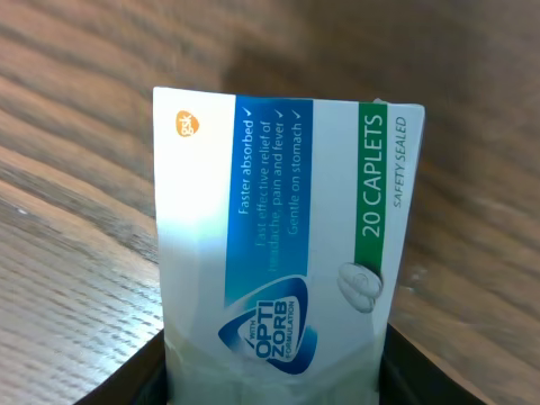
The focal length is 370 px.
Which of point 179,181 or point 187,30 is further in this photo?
point 187,30

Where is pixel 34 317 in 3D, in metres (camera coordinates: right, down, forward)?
(-0.076, 0.037, 0.116)

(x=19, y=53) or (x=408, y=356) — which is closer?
(x=408, y=356)

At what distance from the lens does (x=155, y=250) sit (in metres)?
0.116

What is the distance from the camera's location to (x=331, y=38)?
0.115 meters

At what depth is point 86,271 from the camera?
0.380 feet

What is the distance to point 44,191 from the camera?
4.50 inches

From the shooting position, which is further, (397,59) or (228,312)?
(397,59)

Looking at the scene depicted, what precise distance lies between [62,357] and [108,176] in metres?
0.061

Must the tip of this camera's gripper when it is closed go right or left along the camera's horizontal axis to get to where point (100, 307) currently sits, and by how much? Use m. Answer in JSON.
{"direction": "left", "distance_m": 0.053}

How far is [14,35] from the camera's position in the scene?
0.368 feet

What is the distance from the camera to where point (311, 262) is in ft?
0.219

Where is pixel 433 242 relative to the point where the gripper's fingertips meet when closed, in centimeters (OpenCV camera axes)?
(5.5, -2.1, 2.4)

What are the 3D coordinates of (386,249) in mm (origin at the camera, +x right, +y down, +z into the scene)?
(21, 9, 67)

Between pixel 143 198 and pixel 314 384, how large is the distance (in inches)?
2.99

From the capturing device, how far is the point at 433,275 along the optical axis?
12.0cm

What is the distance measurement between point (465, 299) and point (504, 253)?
2.0cm

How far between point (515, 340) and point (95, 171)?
14.9 centimetres

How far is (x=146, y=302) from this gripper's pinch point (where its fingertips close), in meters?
0.044

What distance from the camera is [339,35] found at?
0.378ft

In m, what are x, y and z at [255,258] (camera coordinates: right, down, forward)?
(-0.003, 0.010, 0.067)

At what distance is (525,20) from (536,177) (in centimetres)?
5.0

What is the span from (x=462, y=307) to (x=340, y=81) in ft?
0.277

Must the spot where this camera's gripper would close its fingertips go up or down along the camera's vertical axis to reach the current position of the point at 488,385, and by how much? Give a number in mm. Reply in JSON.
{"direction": "down", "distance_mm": 28}

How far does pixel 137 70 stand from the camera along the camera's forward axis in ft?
0.373
